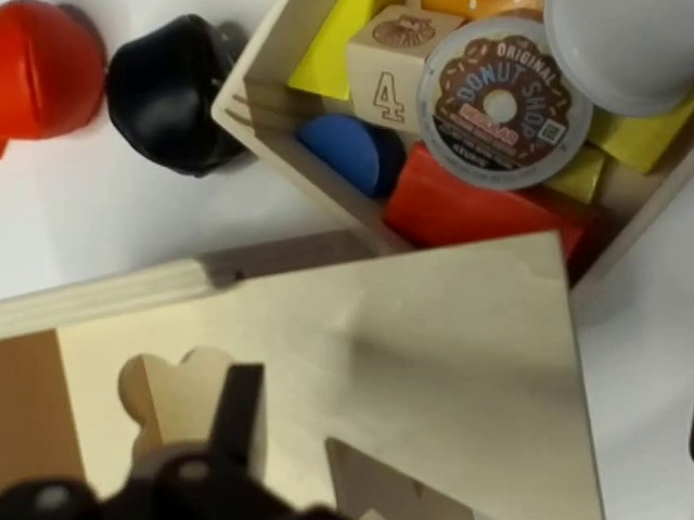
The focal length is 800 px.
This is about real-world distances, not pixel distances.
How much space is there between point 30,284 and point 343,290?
26.7 centimetres

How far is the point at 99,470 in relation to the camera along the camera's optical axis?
21.2 cm

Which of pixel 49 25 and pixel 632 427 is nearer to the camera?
pixel 632 427

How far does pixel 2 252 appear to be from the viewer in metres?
0.396

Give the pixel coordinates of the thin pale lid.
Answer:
(452, 332)

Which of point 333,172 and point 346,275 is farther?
point 333,172

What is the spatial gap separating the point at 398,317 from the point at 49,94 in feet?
0.733

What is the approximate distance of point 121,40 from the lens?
0.354 m

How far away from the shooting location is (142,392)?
207 millimetres

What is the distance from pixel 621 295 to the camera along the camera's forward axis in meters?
0.287

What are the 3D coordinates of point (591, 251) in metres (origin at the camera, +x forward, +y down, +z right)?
(0.258, -0.002, 0.078)

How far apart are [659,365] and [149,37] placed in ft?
0.725

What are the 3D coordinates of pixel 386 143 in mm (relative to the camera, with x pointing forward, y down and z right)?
(291, -42, 14)

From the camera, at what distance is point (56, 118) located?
33.9 centimetres

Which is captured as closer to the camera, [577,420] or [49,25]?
[577,420]

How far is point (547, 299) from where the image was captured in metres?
0.159

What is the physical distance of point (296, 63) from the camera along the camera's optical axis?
11.20 inches

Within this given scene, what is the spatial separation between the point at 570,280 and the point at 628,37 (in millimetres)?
81
